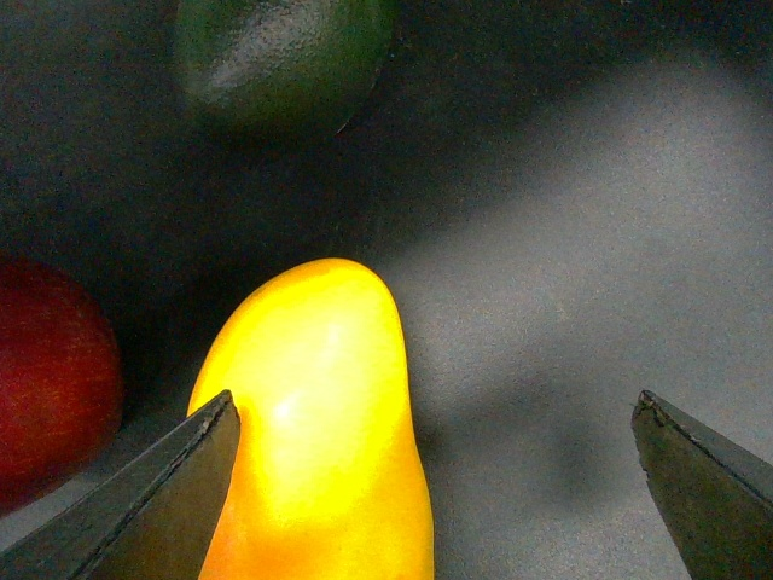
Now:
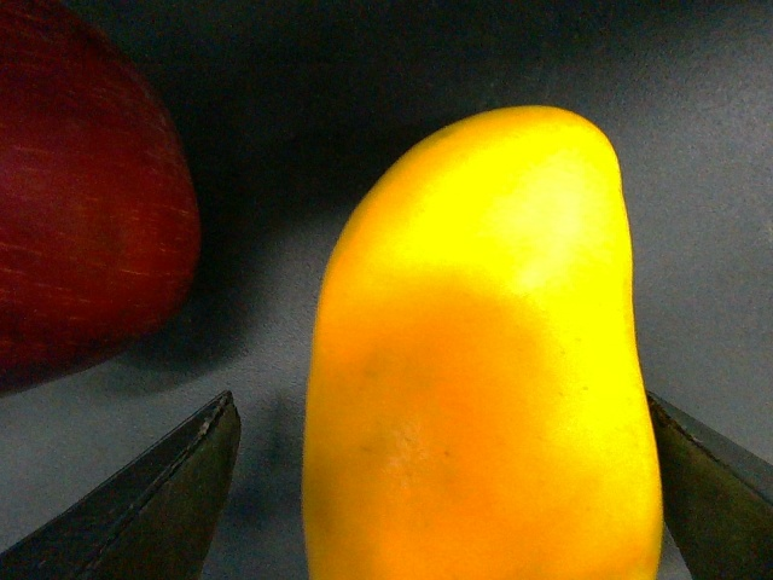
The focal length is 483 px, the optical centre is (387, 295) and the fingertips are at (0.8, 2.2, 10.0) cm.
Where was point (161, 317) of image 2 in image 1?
[96, 449]
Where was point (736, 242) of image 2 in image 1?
[536, 325]
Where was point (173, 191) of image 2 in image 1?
[87, 366]
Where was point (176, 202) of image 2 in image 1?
[91, 373]
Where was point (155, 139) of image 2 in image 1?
[71, 334]
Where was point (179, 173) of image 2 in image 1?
[93, 349]
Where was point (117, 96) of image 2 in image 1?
[39, 314]
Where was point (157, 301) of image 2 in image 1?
[85, 444]
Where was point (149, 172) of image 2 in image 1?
[65, 361]
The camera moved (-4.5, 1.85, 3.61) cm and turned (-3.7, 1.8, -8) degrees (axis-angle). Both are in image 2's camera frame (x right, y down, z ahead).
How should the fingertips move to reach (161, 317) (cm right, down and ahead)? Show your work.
Same point in image 1: (96, 449)
Lens distortion: small
With the camera's turn undone = (96, 449) rotated by (3.7, -1.8, 8) degrees = (63, 375)
Disparity in x = 63 - 161 = -98 px
Pixels from centre = 63 - 387 = -324 px
Depth = (focal length * move right - pixels from centre * move ahead) / disparity = (483 * (-4.5) - (-324) * 3.61) / (-98) = (-2173.5 - (-1169.64)) / (-98) = -1003.86 / (-98) = 10.2 cm
Right of the camera = (x - centre x) * depth / focal length = (161 - 387) * 10.2 / 483 = -4.8 cm
Down from the camera = (y - centre y) * depth / focal length = (317 - 295) * 10.2 / 483 = 0.5 cm
From the fingertips = (right, down, depth) - fingertips = (-4.8, 0.5, 10.2) - (0.8, 2.2, 10.0) = (-5.6, -1.7, 0.2) cm
Is that point where the fingertips would close? no
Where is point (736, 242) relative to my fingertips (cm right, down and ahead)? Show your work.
Same point in image 1: (536, 325)
Lens distortion: small
With the camera's turn undone = (536, 325) rotated by (3.7, -1.8, 8) degrees = (516, 313)
Disparity in x = 516 - 736 = -220 px
Pixels from centre = 516 - 387 = 129 px
Depth = (focal length * move right - pixels from centre * move ahead) / disparity = (483 * (-4.5) - 129 * 3.61) / (-220) = (-2173.5 - 465.69) / (-220) = -2639.19 / (-220) = 12.0 cm
Right of the camera = (x - centre x) * depth / focal length = (736 - 387) * 12.0 / 483 = 8.7 cm
Down from the camera = (y - centre y) * depth / focal length = (242 - 295) * 12.0 / 483 = -1.3 cm
From the fingertips = (right, down, depth) - fingertips = (8.7, -1.3, 12.0) - (0.8, 2.2, 10.0) = (7.9, -3.5, 2.0) cm
Is that point where the fingertips would close? no
